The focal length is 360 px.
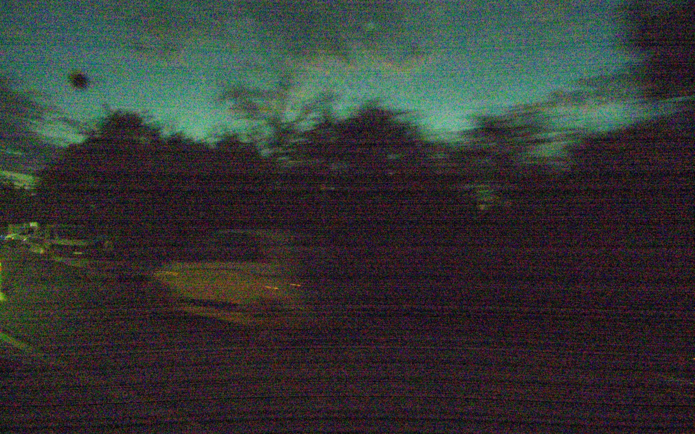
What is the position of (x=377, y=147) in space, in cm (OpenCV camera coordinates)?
(71, -176, 847)

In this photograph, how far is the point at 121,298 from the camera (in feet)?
26.4

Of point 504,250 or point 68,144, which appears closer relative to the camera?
point 504,250

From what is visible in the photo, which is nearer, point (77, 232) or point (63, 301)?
point (63, 301)

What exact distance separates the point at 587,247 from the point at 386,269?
4.90 meters

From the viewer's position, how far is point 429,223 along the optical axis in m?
7.86

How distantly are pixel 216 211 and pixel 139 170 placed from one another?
10.1 feet

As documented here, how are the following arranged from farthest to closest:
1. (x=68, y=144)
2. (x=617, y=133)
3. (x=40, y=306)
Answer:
1. (x=68, y=144)
2. (x=617, y=133)
3. (x=40, y=306)

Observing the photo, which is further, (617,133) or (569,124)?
(617,133)

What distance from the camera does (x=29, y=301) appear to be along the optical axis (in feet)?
24.7

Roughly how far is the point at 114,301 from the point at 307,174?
16.9 ft

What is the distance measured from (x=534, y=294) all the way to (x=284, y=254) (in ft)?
22.1

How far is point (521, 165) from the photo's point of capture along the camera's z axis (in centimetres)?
665

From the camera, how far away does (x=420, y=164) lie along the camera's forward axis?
365 inches

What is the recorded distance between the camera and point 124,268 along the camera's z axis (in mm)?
9965

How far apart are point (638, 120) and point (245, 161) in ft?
31.4

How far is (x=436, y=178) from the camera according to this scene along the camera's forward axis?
25.5 feet

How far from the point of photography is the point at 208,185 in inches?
452

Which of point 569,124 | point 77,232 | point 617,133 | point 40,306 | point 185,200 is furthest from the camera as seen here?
point 77,232

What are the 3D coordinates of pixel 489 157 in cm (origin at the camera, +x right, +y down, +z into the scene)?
(345, -155, 866)

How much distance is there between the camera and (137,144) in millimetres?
16039

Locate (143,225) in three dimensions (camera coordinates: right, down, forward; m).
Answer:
(-8.95, 0.06, 15.53)

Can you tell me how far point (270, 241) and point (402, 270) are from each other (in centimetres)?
604
